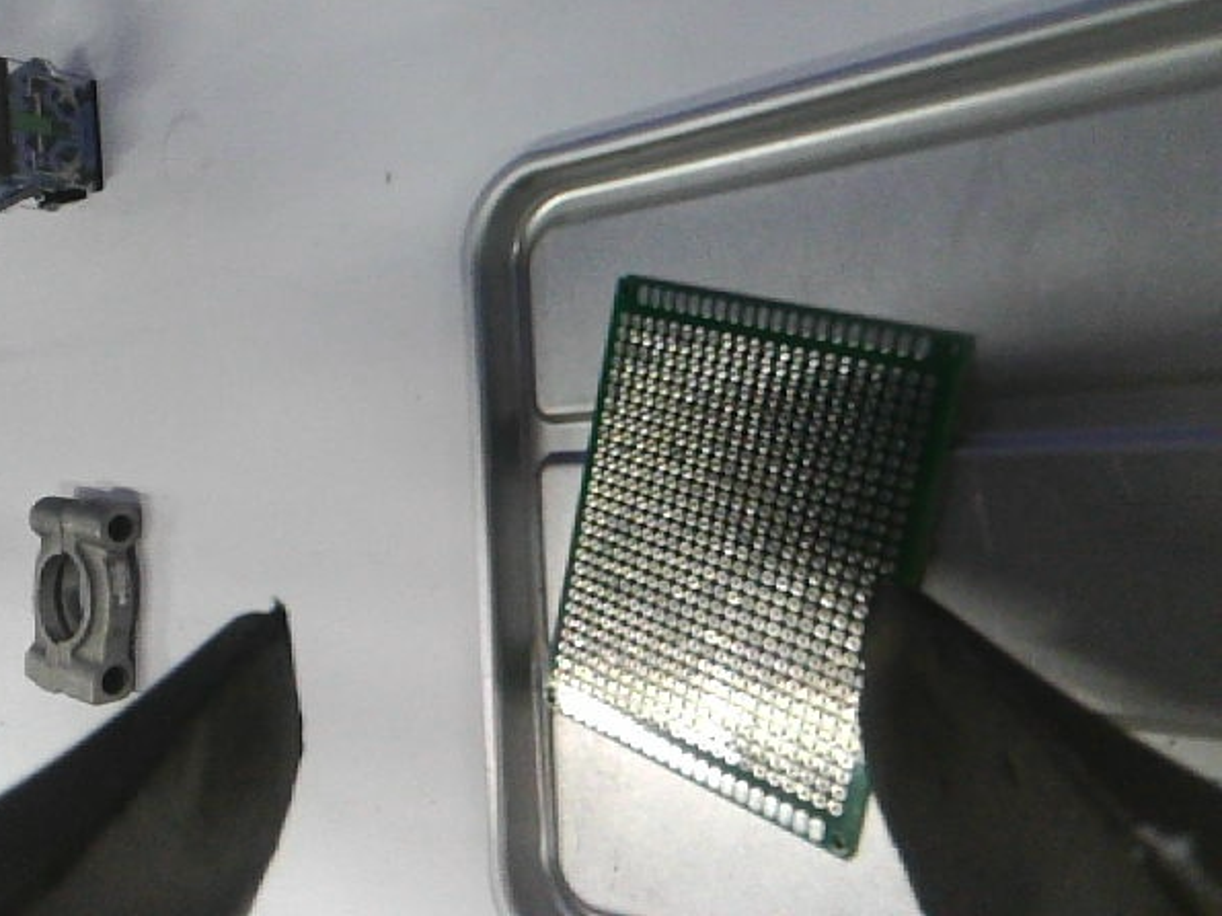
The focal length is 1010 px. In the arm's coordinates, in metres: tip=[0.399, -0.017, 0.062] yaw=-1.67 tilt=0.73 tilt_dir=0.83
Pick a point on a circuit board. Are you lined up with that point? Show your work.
Circuit board: at (773, 438)
Spot straight below the gripper: (777, 615)
Offset right in the image ≈ 0.001 m
Offset up in the image ≈ 0.028 m
Image right, in the arm's axes = (cos(yaw), sin(yaw)) = (cos(-1.67), sin(-1.67)) = (-0.099, -0.995)
Image up, in the arm's axes = (-sin(yaw), cos(yaw)) = (0.995, -0.099)
Move = offset right × image right + offset up × image up = 0.001 × (-0.099, -0.995) + 0.028 × (0.995, -0.099) = (0.028, -0.004) m
Goal = tip + move = (0.399, -0.017) + (0.028, -0.004) = (0.427, -0.021) m
Distance to move = √(0.028² + (-0.004)²) = 0.028 m
Lined up (within 0.02 m)? 0.028 ≥ 0.02, so no
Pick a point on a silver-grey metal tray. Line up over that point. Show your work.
Silver-grey metal tray: at (1009, 185)
Spot straight below the gripper: (777, 615)
Offset right in the image ≈ 0.036 m
Offset up in the image ≈ 0.062 m
Image right, in the arm's axes = (cos(yaw), sin(yaw)) = (cos(-1.67), sin(-1.67)) = (-0.099, -0.995)
Image up, in the arm's axes = (-sin(yaw), cos(yaw)) = (0.995, -0.099)
Move = offset right × image right + offset up × image up = 0.036 × (-0.099, -0.995) + 0.062 × (0.995, -0.099) = (0.058, -0.042) m
Goal = tip + move = (0.399, -0.017) + (0.058, -0.042) = (0.457, -0.059) m
Distance to move = √(0.058² + (-0.042)²) = 0.072 m
Lined up to begin with (within 0.02 m)? 0.072 ≥ 0.02, so no
